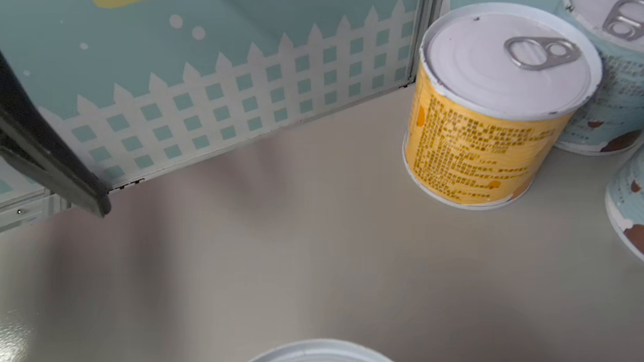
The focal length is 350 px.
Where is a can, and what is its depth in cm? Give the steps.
Pixel: (510, 70)
Edge pixels: (419, 54), (552, 145)
Size in the image = sqrt((552 - 419)**2 + (145 - 54)**2) = 161 px
True size ~ 6.9 cm
Depth = focal length * true size / size in the image = 350 * 6.9 / 161 = 15.0 cm
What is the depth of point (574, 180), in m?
0.193
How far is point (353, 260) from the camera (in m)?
0.177
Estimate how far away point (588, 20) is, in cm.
16.6
